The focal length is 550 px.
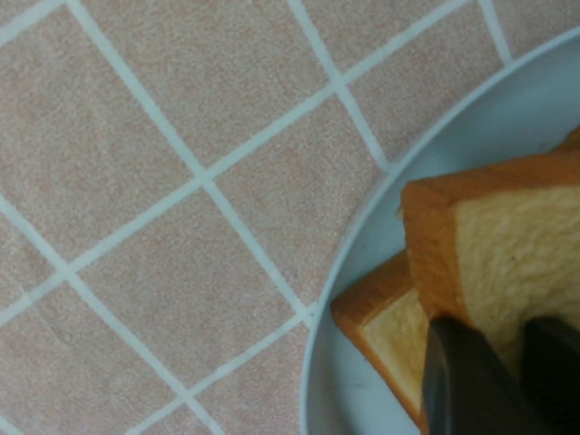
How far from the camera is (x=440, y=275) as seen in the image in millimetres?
103

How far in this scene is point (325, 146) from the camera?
5.58 inches

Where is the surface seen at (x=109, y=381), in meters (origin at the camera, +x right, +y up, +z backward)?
(-0.049, -0.044, -0.147)

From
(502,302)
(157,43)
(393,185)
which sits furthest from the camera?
(393,185)

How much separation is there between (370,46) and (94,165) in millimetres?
73

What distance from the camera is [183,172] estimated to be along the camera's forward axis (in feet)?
0.441

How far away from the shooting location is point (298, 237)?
0.486 feet

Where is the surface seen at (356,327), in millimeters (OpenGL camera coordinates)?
(17, -28, -139)

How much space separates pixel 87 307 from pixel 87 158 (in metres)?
0.039

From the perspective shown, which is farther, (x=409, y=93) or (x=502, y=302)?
(x=409, y=93)

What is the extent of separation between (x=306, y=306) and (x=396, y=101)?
0.061m

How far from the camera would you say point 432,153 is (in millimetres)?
144

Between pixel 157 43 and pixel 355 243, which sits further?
pixel 355 243

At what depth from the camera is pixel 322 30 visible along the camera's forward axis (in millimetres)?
132

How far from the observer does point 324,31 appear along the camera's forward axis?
5.22 inches

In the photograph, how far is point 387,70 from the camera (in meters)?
0.140

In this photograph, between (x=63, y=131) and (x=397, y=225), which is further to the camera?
(x=397, y=225)

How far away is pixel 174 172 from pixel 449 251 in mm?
69

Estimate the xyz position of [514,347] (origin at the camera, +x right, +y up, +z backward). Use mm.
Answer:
(40, -24, -100)

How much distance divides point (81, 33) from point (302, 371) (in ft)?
0.352

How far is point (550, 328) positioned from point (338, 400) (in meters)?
0.084

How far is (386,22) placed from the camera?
0.136 metres

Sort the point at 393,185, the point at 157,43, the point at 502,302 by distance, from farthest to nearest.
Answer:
the point at 393,185 > the point at 157,43 > the point at 502,302
